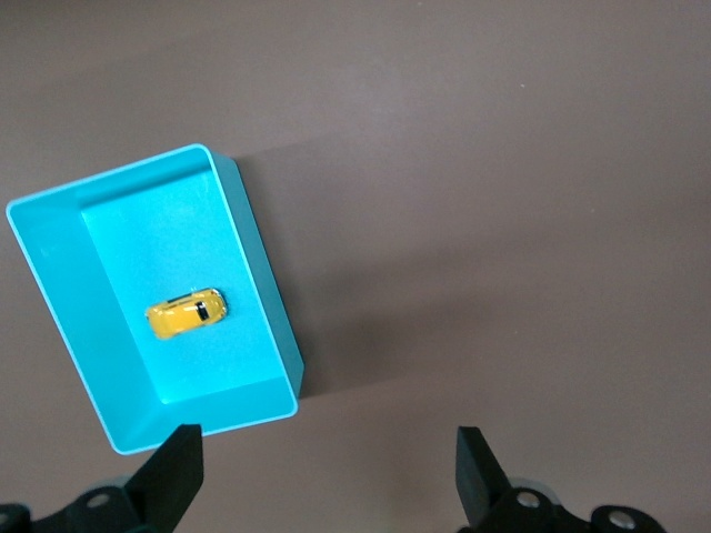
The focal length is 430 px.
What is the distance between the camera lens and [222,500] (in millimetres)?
656

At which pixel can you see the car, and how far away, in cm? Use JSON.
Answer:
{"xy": [187, 315], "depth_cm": 54.5}

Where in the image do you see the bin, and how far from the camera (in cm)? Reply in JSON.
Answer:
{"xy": [261, 278], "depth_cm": 50.3}

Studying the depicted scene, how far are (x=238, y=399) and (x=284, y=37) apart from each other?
1.502 ft

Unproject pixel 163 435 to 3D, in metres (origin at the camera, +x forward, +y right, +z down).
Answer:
(0.536, -0.245, 0.207)

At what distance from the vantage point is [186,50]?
512 millimetres

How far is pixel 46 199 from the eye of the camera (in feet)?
1.546

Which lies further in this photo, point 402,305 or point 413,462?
point 413,462

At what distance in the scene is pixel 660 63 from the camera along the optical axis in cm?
49.1

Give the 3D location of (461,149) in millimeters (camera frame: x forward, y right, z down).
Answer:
(523, 125, -148)

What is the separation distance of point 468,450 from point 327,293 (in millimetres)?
448

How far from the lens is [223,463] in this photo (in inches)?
25.23

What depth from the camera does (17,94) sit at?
534mm

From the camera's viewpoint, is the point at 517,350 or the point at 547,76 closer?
the point at 547,76

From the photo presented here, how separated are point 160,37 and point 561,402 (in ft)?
2.293

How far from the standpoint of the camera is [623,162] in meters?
0.517

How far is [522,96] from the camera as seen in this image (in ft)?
1.659

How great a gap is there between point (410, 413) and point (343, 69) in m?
0.461

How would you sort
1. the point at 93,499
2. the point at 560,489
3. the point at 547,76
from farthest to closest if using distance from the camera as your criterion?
the point at 560,489 → the point at 547,76 → the point at 93,499
